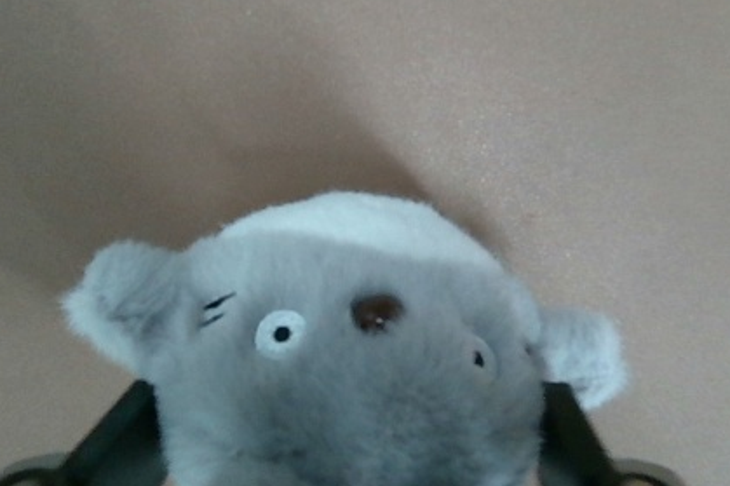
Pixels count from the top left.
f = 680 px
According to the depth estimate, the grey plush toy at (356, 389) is 12 centimeters from the camera.
